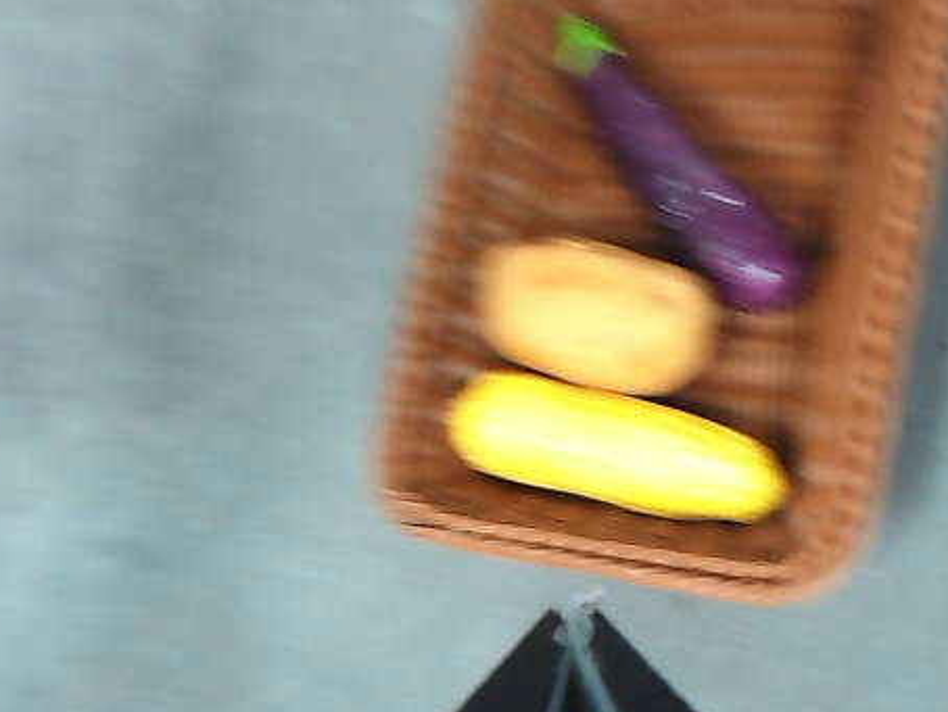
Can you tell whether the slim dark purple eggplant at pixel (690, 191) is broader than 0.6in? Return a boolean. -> True
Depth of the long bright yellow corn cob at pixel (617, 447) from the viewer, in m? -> 0.370m.
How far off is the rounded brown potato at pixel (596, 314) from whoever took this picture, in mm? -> 361mm.
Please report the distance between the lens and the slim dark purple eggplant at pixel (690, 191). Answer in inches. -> 14.6in.
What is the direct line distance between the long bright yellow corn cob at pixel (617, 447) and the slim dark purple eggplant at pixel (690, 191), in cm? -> 10.5cm.
